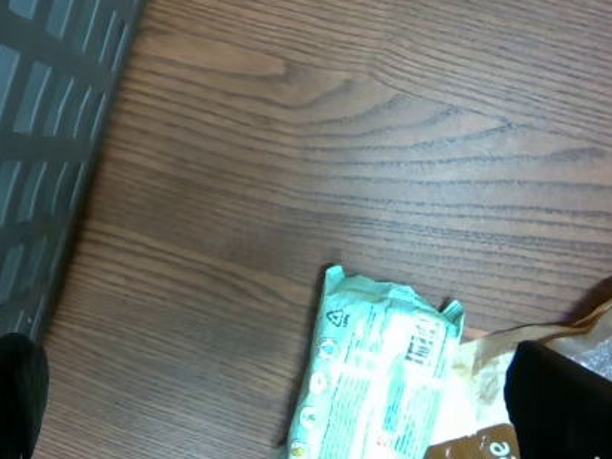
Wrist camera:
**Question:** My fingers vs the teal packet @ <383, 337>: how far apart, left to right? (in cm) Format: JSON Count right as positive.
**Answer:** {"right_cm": 6.2}

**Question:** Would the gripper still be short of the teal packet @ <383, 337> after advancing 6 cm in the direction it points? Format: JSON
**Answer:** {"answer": true}

